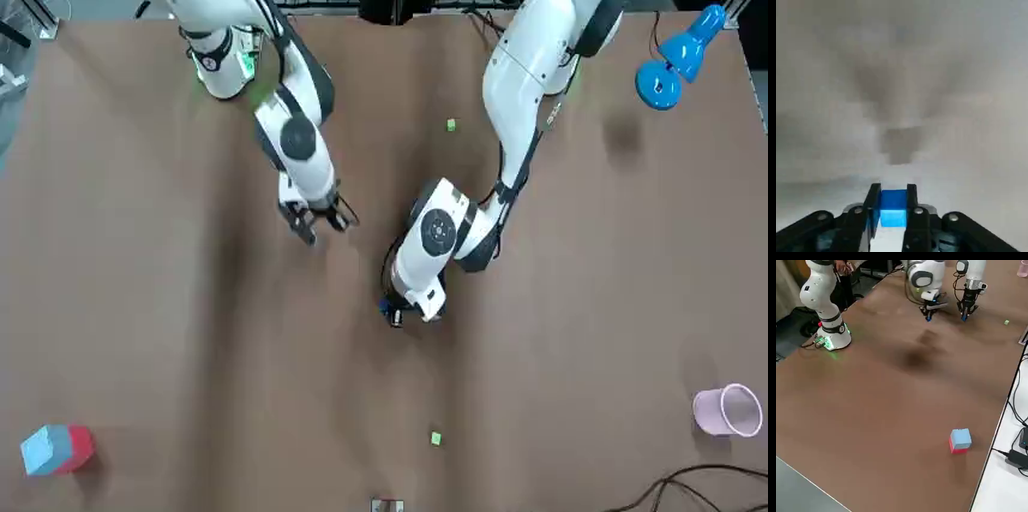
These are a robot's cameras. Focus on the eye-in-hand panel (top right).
Q1. depth from camera for the small blue cube at pixel (893,204)
A1. 13.4 centimeters

Q2. the camera and the point at (840,191) less than 40 centimeters apart?
A2. yes

Q3. Of the point at (800,153) and the point at (945,220), is the latter farther from the camera?
A3. no

Q4. distance camera the point at (917,178)
A4. 18.8 centimeters

Q5. is the point at (1022,143) nearer to camera compared to the point at (1017,215)
A5. yes

Q6. Could you work out the distance between the small blue cube at pixel (893,204) and the point at (1017,215)?
A6. 15.6 centimeters

